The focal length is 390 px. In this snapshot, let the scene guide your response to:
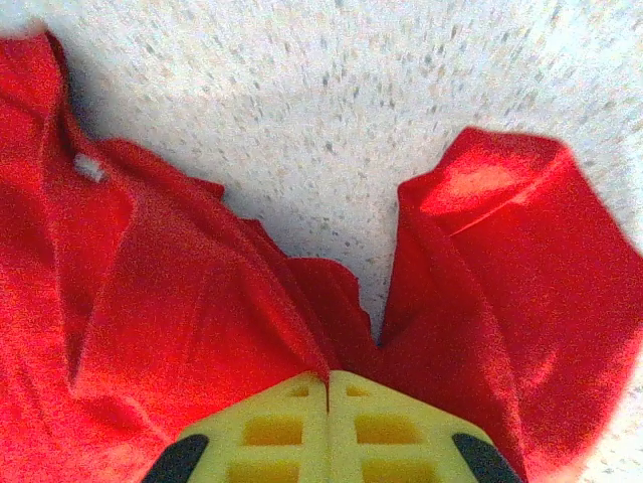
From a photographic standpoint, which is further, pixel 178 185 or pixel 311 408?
pixel 178 185

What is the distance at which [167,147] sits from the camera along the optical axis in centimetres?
20.9

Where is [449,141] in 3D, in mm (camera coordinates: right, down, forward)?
(57, -47, 178)

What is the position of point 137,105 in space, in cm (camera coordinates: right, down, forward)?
(-10.0, -7.6, 21.1)

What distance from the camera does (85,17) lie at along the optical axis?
214 millimetres

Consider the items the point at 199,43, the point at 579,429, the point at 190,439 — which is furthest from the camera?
the point at 199,43

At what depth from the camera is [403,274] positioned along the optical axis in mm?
177

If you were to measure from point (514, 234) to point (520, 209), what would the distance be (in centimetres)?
1.1

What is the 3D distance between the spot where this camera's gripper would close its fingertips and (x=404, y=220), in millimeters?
101

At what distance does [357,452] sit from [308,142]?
0.513 ft

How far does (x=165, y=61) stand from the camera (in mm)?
205

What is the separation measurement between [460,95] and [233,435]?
0.167 m

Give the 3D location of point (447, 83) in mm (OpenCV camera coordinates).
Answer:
(56, -73, 176)

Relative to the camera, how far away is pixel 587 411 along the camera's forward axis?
151mm

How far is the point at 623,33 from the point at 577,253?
9.1 cm

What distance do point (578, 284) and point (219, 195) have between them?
0.555ft

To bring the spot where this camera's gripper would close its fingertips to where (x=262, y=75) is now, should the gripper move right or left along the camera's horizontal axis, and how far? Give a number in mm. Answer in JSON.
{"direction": "left", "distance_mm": 31}

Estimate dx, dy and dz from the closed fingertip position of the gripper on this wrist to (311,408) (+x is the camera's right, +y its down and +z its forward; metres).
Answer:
(-0.003, -0.005, -0.021)

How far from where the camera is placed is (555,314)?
0.163 metres

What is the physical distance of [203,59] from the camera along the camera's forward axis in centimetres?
20.1

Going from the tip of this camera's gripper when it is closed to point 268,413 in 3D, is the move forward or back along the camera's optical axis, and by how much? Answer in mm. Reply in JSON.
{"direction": "back", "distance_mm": 22}

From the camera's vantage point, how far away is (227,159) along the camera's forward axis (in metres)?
0.202

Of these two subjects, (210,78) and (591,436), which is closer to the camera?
(591,436)

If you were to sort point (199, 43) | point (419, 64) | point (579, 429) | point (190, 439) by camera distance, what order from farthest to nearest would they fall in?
point (199, 43), point (419, 64), point (579, 429), point (190, 439)

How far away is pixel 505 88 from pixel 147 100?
17.9cm

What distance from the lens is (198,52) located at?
7.91 inches

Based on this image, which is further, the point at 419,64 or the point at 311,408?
the point at 419,64
